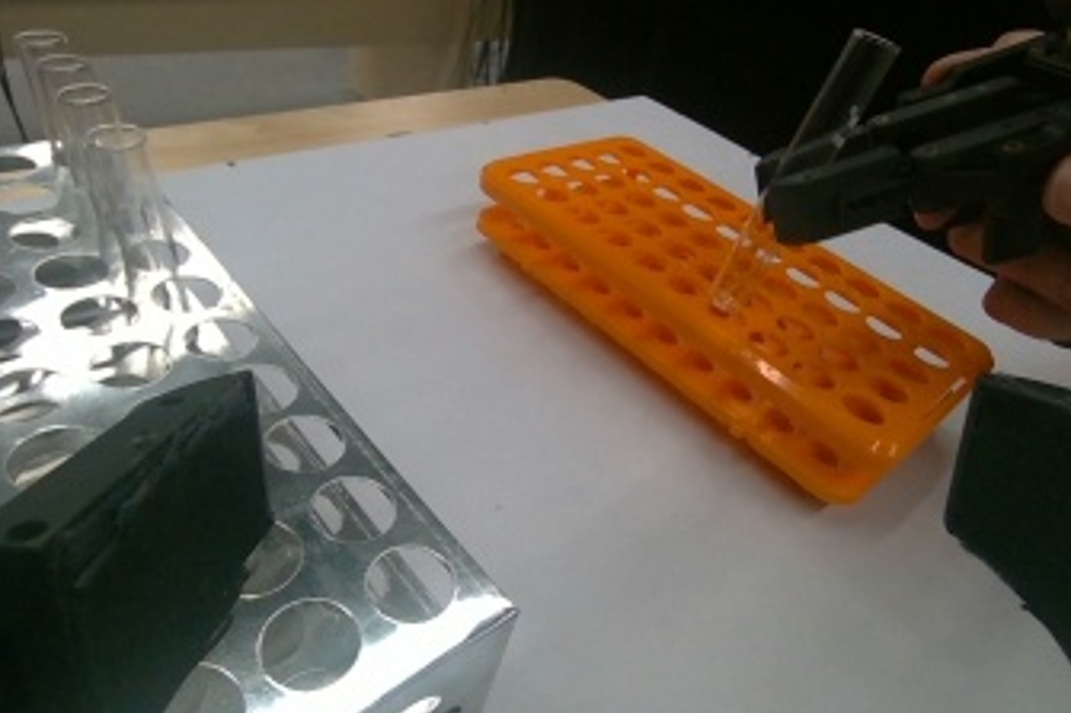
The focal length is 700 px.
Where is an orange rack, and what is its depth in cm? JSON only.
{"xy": [829, 369], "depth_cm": 28.4}
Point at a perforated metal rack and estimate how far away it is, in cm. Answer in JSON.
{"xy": [17, 343], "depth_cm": 17.6}
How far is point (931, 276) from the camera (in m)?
0.471
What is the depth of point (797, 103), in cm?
115.6
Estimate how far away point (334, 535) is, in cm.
15.4
